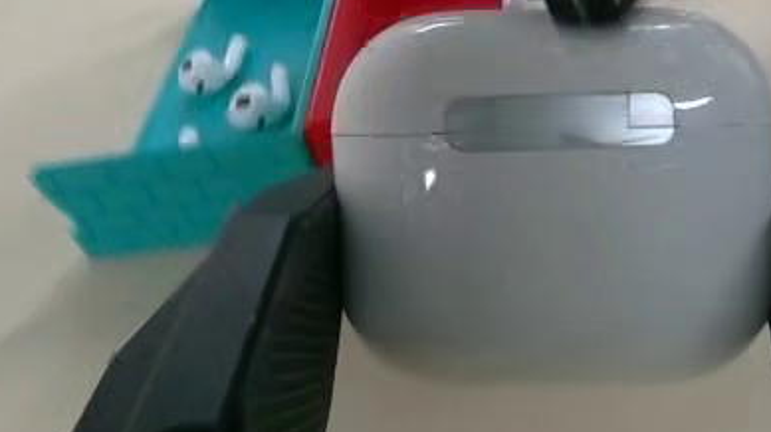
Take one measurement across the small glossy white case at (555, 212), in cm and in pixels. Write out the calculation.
Real span ≈ 3.9 cm
Endpoints: (553, 23), (557, 374)
Span in pixels = √((557 - 553)² + (374 - 23)²) = 351 px
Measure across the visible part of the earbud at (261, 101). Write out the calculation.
Real span ≈ 2.4 cm
Endpoints: (231, 122), (285, 85)
Span in pixels = √((285 - 231)² + (122 - 85)²) = 65 px
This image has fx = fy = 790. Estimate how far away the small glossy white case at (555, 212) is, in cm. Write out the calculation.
Distance = focal length × real span / span in pixels = 790 × 3.9 / 351 = 8.8 cm
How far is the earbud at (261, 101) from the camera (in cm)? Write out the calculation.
Distance = focal length × real span / span in pixels = 790 × 2.4 / 65 = 29.2 cm
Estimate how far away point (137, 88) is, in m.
0.330
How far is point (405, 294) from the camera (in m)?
0.087
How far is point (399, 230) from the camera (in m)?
0.087
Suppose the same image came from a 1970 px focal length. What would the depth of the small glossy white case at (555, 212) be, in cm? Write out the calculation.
Distance = focal length × real span / span in pixels = 1970 × 3.9 / 351 = 21.9 cm
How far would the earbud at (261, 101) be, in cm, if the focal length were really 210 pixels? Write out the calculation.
Distance = focal length × real span / span in pixels = 210 × 2.4 / 65 = 7.8 cm
